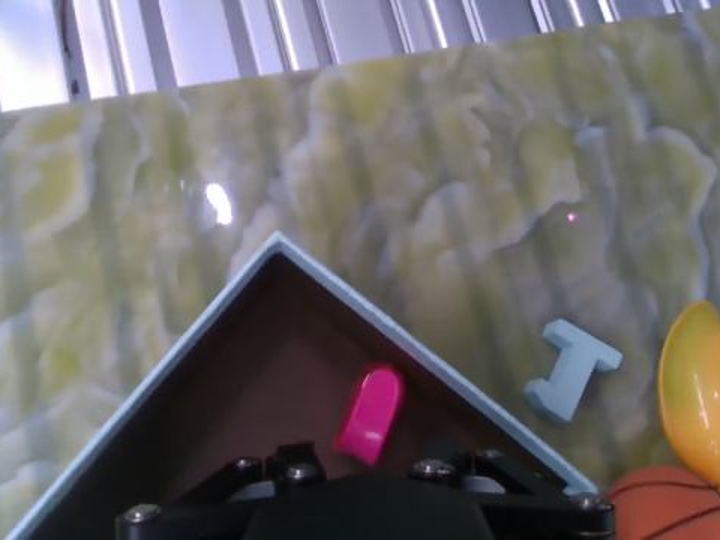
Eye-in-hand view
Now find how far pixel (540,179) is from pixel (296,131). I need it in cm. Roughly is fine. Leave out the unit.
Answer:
12
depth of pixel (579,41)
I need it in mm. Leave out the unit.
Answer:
361
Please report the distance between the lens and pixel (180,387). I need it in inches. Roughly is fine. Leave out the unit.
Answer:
11
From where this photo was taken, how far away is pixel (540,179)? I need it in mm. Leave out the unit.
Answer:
339
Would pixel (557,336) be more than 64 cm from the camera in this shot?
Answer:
no
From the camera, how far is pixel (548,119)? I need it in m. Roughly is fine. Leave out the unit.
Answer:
0.35
